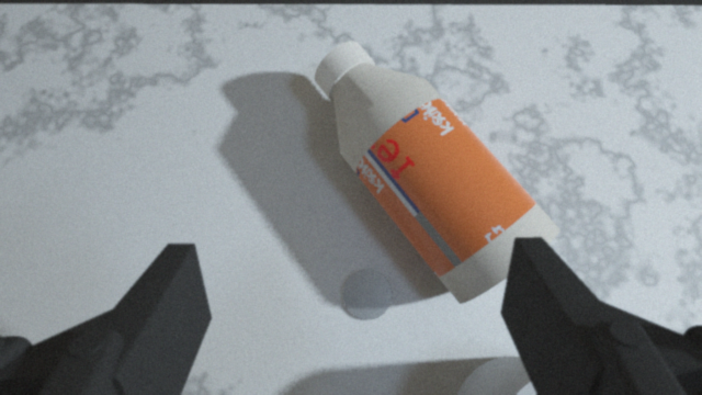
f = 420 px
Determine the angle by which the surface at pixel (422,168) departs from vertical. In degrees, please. 68°
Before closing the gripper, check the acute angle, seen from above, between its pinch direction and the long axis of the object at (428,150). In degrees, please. 54°
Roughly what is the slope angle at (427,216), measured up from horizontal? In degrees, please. 47°
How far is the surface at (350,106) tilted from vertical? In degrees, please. 40°
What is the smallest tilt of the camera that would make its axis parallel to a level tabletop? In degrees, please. 74°
